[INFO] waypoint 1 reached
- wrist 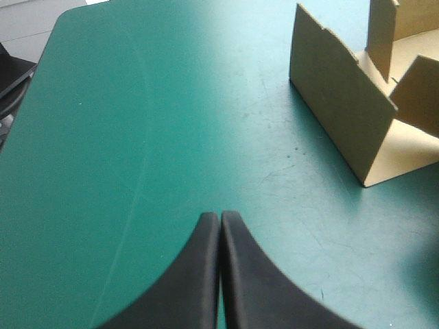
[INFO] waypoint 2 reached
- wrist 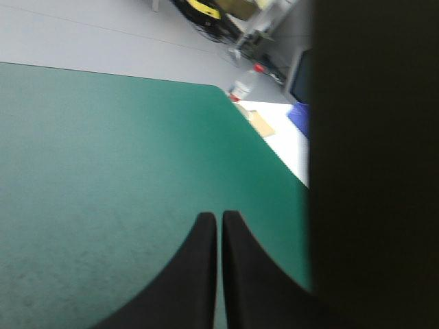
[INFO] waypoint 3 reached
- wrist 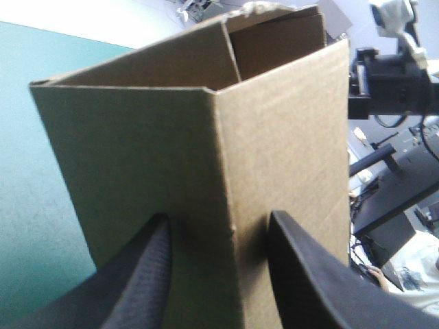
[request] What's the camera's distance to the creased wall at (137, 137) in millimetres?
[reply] Approx. 114 mm.
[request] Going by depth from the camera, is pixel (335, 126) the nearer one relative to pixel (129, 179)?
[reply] No.
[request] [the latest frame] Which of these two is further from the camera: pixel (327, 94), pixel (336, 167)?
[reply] Pixel (336, 167).
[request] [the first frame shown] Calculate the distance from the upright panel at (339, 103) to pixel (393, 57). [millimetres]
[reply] Approx. 157 mm.
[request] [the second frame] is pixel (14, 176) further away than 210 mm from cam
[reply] Yes.
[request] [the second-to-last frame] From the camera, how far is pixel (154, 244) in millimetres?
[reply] Approx. 411 mm.
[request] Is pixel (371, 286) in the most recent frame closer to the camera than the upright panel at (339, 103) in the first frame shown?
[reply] Yes.
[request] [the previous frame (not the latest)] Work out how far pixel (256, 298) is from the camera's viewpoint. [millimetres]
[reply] Approx. 68 mm.
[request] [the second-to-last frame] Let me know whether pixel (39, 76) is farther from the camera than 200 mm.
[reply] Yes.
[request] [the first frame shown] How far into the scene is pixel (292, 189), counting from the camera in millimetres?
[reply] Approx. 334 mm.
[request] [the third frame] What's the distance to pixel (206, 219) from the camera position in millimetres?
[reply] Approx. 109 mm.
